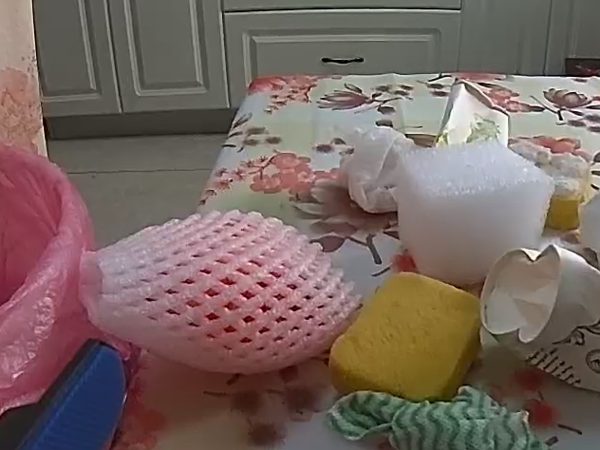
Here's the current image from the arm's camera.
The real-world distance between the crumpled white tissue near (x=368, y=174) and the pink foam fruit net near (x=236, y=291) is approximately 0.156m.
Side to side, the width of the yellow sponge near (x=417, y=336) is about 0.056m.
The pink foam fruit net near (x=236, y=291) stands 0.077m high.
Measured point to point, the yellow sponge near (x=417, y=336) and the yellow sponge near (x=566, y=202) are 0.155m apart.
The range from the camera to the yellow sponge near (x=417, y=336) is 0.238m.
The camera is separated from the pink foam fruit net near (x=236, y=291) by 0.216m.
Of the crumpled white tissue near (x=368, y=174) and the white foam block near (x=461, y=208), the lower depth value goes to the white foam block.
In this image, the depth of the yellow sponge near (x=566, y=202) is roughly 0.344m.
